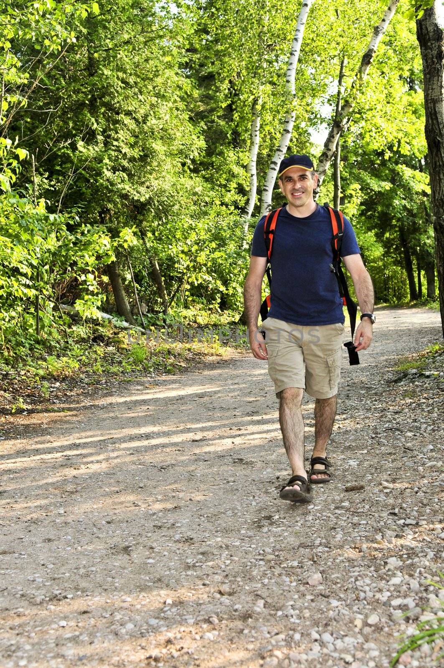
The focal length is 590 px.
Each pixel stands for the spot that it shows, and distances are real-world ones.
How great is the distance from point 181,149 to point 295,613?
49.2 feet

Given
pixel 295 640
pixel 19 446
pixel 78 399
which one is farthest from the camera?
pixel 78 399

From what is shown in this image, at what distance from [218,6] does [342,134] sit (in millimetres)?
6750

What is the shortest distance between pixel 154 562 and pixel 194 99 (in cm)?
2201

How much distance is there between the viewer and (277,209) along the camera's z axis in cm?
462

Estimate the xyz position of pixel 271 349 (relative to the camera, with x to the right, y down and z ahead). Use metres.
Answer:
(0.38, 0.12, 4.51)

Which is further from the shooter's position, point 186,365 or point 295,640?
point 186,365

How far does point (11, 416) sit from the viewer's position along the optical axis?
25.0 feet

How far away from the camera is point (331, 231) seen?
4.42m

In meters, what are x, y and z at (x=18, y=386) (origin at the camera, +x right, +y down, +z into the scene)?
(-3.02, 0.78, 8.76)

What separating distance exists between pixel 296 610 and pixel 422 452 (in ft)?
8.91

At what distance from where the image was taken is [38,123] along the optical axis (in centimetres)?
1271

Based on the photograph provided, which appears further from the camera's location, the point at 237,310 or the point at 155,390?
the point at 237,310

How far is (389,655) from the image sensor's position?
8.00ft

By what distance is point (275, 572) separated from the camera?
3260mm

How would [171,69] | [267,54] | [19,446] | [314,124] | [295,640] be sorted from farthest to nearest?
[314,124], [267,54], [171,69], [19,446], [295,640]

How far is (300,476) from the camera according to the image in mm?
4215

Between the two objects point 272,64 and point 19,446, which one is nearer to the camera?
point 19,446

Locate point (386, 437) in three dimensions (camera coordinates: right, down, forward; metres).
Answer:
(1.63, 1.03, 5.87)

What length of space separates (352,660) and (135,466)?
11.2ft

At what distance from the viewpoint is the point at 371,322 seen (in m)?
4.41

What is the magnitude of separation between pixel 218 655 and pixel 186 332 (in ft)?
41.2

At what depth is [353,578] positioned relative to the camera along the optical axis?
310cm
